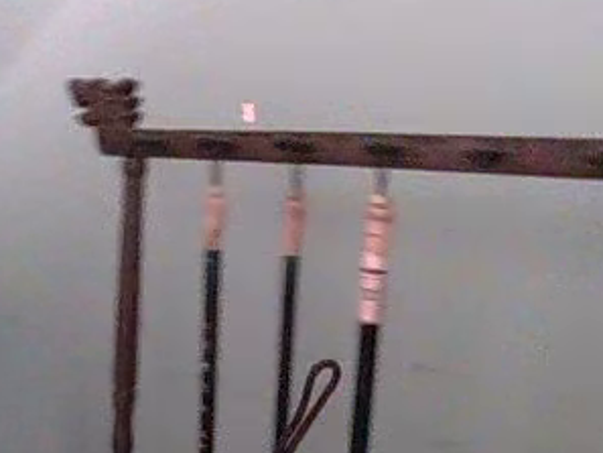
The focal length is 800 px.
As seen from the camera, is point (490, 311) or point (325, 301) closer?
point (490, 311)

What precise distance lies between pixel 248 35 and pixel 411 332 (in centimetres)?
21.0

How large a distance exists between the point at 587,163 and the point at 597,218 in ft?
0.429

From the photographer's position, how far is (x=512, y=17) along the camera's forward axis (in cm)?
42.1

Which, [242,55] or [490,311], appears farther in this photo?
[242,55]

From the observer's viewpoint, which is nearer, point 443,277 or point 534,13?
point 534,13

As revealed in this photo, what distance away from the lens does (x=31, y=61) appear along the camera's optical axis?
64.4cm

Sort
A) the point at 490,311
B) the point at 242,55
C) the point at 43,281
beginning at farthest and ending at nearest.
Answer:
the point at 43,281
the point at 242,55
the point at 490,311

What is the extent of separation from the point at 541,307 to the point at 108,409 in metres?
0.358

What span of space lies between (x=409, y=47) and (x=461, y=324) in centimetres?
15.2

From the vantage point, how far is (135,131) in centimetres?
40.0

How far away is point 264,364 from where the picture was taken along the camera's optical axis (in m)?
0.527

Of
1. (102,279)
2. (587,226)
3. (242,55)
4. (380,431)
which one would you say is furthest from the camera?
(102,279)

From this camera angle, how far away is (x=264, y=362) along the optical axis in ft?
1.730

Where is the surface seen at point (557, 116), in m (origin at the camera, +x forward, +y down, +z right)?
(0.411, -0.052, 0.123)

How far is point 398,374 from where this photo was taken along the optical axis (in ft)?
1.538

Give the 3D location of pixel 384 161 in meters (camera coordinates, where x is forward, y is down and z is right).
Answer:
(0.320, -0.024, 0.032)

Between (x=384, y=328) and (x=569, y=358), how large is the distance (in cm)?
10.6

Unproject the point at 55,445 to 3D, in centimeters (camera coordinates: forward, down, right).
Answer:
(66.6, 19.1, -21.4)

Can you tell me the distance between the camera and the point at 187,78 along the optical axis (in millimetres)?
548

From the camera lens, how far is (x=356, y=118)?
476 mm

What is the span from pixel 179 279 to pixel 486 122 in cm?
24.3

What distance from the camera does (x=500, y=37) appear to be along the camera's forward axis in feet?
1.395
